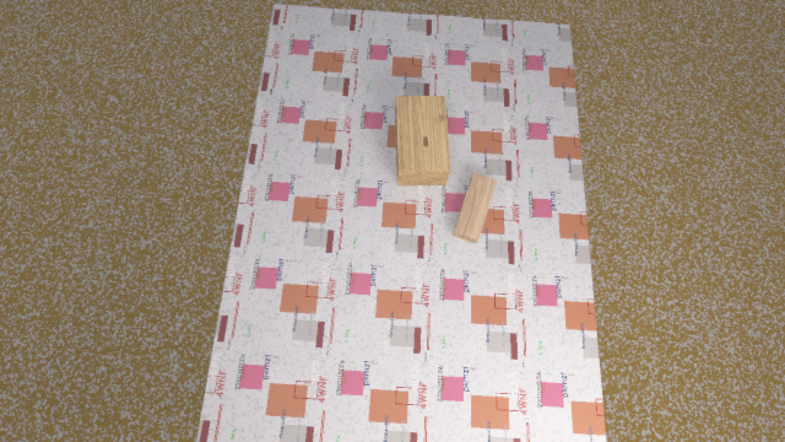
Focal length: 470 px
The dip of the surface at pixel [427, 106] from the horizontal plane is 0 degrees.
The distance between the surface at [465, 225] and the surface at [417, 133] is 21 cm.
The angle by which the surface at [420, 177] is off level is 90 degrees.
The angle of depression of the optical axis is 71 degrees.
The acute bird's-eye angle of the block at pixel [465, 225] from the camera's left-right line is 70 degrees.
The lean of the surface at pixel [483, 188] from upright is 90 degrees.
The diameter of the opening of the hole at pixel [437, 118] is 2 cm.
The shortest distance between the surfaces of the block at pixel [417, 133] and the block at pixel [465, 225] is 5 cm.
